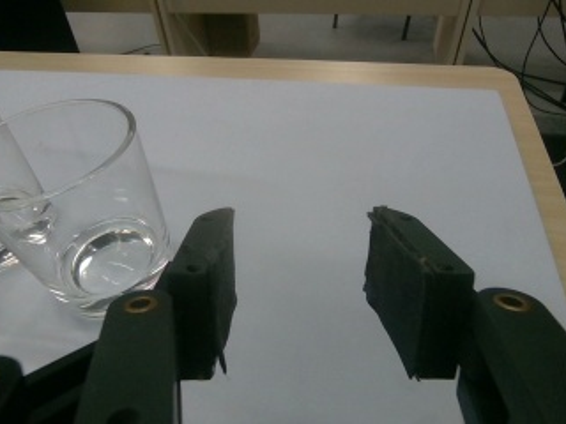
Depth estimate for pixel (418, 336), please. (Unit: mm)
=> 76
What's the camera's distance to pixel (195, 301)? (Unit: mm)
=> 75
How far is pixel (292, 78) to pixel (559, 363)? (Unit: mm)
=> 389
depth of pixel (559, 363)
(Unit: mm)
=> 55
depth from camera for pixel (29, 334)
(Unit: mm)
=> 185
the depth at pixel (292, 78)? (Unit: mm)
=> 407
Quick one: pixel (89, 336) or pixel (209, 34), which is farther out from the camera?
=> pixel (209, 34)
